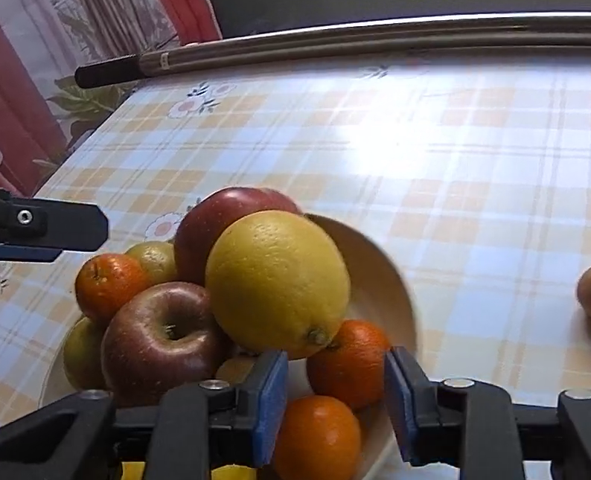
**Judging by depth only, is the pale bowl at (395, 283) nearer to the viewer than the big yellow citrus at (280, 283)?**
No

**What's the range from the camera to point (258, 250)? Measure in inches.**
Roughly 8.0 in

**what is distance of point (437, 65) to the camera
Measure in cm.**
Roughly 41.9 cm

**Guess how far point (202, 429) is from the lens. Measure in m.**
Roughly 0.081 m

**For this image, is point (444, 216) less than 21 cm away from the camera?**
No

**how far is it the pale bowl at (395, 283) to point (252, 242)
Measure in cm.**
Roughly 7.4 cm

